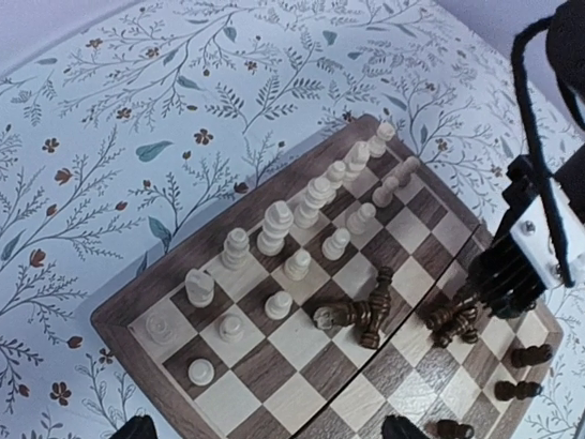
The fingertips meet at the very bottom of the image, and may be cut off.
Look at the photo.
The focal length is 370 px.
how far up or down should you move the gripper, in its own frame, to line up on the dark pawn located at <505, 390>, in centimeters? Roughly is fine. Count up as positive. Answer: -11
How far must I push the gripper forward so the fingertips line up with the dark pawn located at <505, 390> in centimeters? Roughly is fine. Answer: 10
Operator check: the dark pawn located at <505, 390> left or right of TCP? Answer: right
